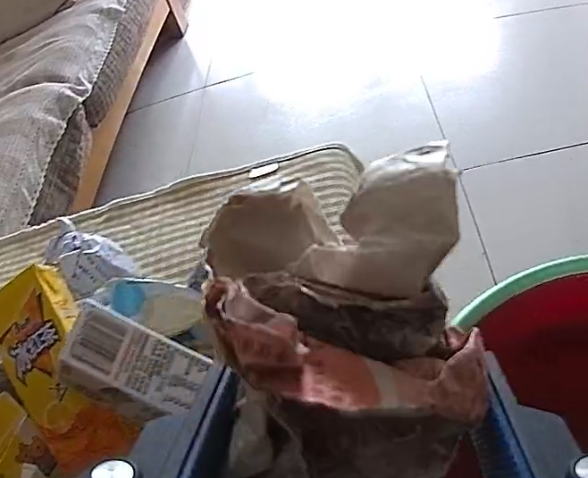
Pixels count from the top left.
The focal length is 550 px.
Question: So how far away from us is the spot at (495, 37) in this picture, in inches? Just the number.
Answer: 52.0

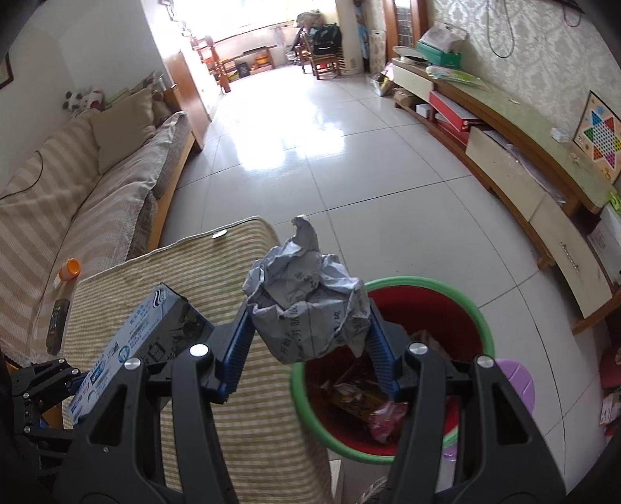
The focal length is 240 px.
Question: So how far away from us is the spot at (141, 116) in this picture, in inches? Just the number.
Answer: 40.8

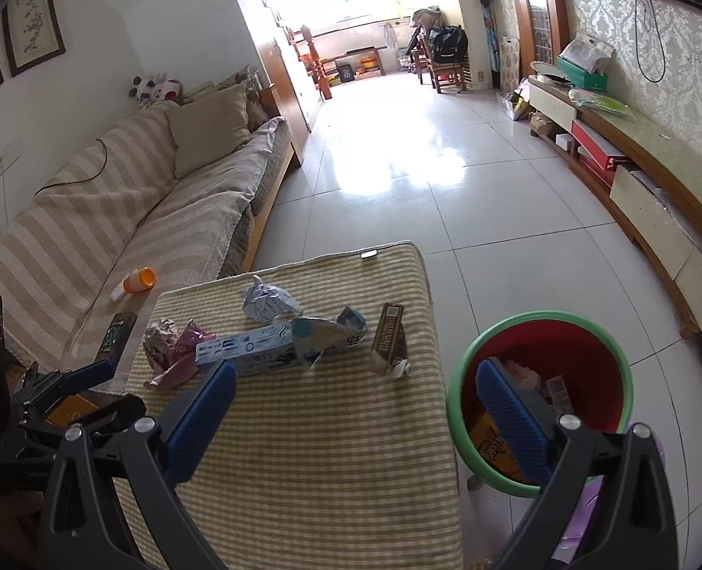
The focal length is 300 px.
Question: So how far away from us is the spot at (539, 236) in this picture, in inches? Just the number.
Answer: 37.6

